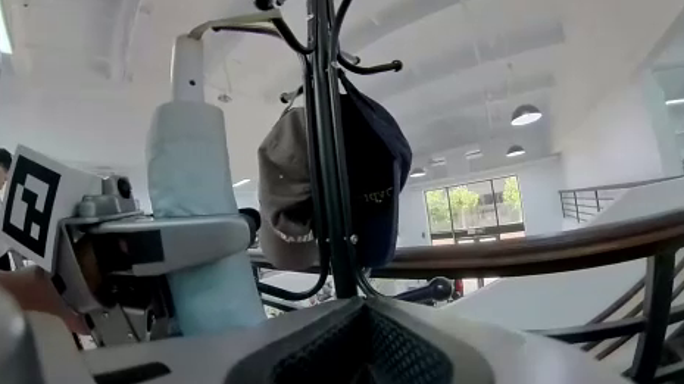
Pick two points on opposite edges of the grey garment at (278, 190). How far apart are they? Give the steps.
Real size: about 7.4 cm
Edges: (259, 192), (311, 187)
Size in pixels = sqrt((311 - 259)^2 + (192 - 187)^2) = 52 px
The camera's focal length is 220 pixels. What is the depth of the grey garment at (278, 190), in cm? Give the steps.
Distance from the camera = focal length * real size / size in pixels = 220 * 7.4 / 52 = 31.3 cm
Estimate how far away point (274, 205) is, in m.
0.284
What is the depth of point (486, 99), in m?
4.313
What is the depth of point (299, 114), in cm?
31.9
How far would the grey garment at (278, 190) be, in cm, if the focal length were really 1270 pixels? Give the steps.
Distance from the camera = focal length * real size / size in pixels = 1270 * 7.4 / 52 = 180.7 cm
